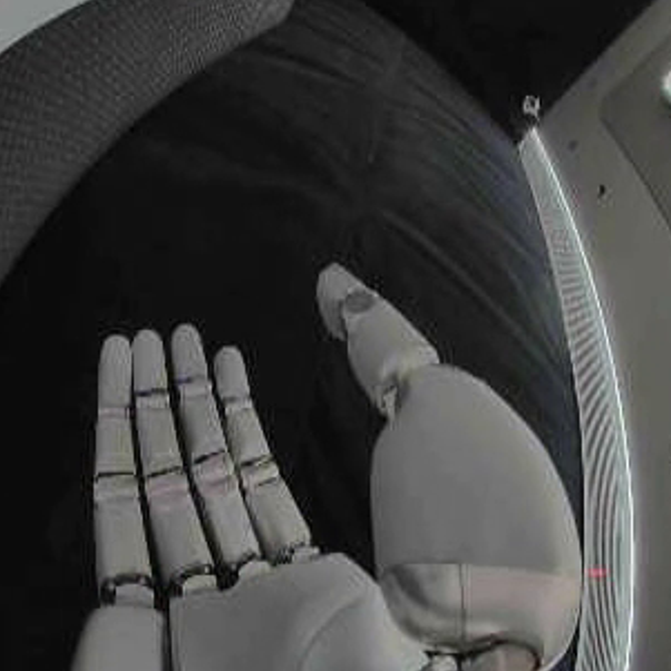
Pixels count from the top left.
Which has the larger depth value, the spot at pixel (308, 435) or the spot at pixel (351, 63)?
the spot at pixel (351, 63)
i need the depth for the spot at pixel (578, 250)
around 154.5 centimeters
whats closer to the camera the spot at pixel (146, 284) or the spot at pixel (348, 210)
the spot at pixel (146, 284)
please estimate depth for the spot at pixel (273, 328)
around 65.8 centimeters
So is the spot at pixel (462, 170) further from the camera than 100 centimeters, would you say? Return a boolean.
true
